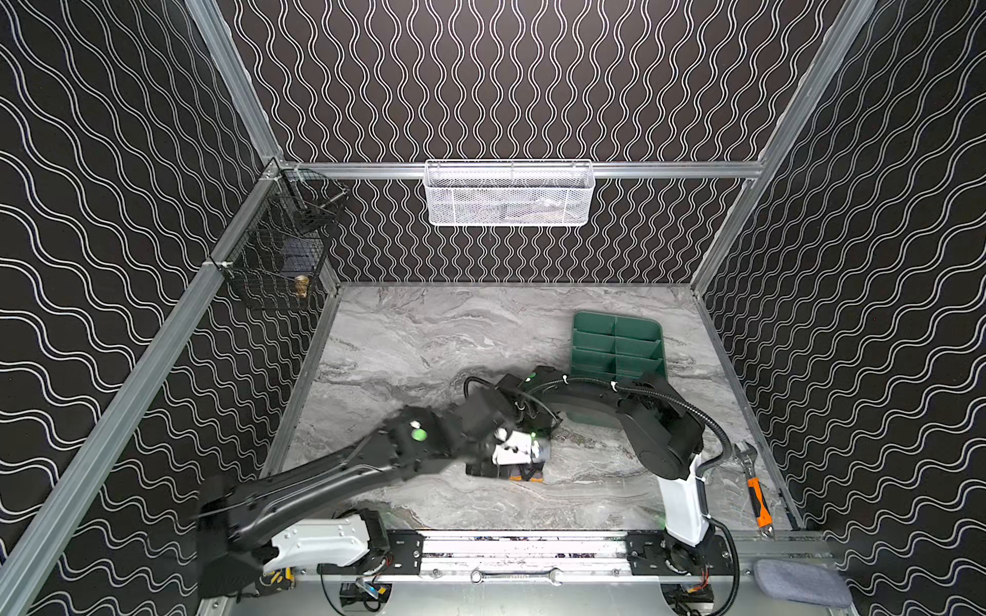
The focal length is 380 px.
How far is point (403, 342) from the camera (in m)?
1.090
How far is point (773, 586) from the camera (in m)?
0.698
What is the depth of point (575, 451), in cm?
89.7
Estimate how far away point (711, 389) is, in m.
0.995
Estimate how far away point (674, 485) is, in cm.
55.2
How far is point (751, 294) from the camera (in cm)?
100.7
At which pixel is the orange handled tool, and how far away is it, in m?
(756, 494), 0.822 m
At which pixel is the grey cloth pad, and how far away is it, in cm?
(794, 581), 70.5 cm
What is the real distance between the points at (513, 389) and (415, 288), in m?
0.578
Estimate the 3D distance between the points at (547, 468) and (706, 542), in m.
0.331
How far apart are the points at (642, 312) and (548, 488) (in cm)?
60.6
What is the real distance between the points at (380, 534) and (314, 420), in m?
0.392
